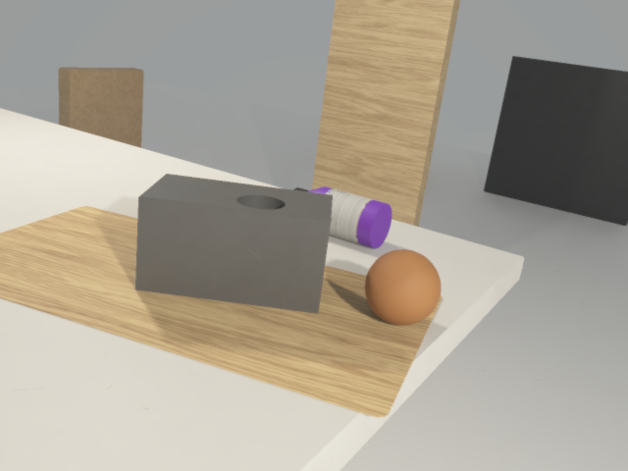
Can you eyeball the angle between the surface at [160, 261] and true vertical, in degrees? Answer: 0 deg
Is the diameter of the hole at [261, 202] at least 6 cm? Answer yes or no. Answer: no
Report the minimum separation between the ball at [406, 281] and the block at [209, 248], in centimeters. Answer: 3 cm
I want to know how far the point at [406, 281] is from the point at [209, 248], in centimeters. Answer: 15 cm
